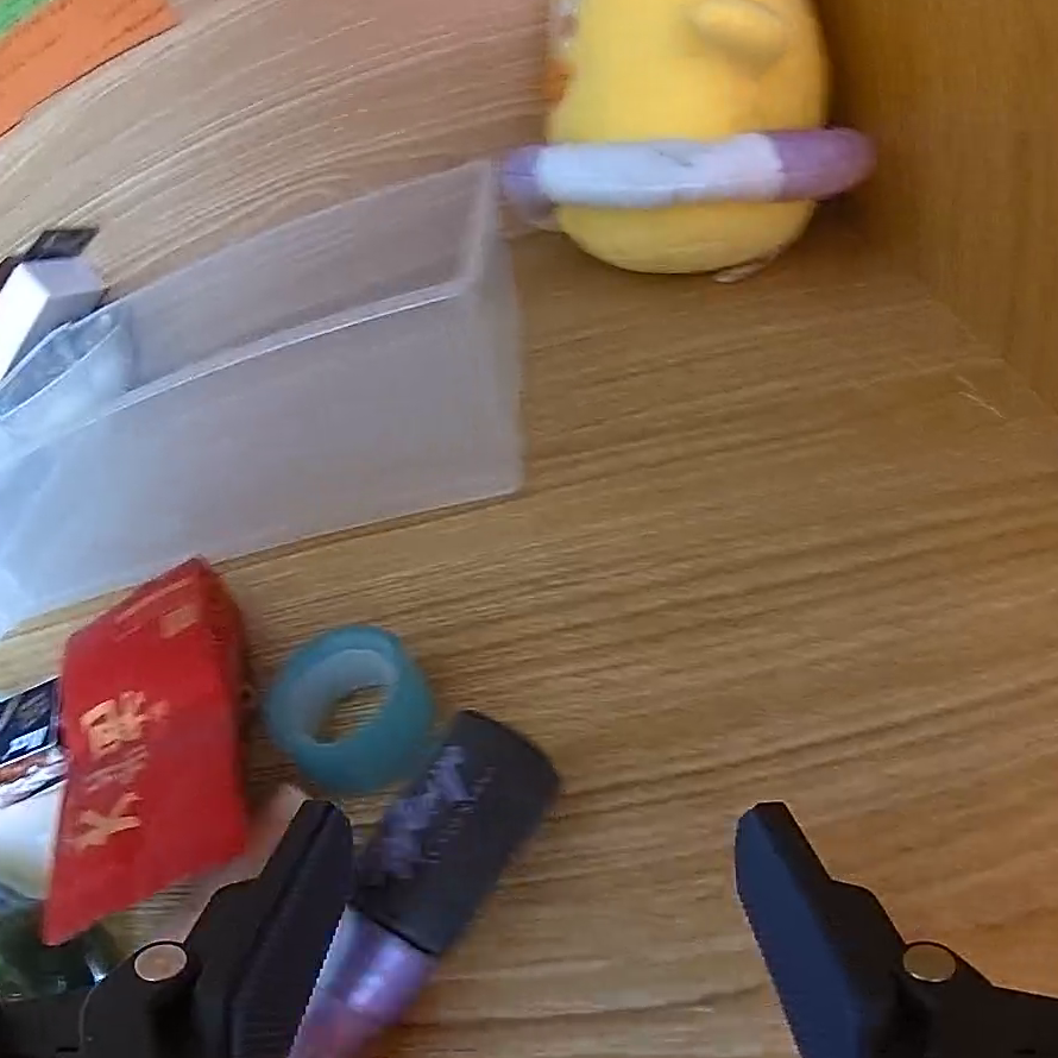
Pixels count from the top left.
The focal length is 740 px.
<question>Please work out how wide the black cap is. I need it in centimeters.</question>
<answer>2.2 cm</answer>
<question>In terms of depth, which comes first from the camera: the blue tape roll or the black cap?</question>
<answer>The black cap</answer>
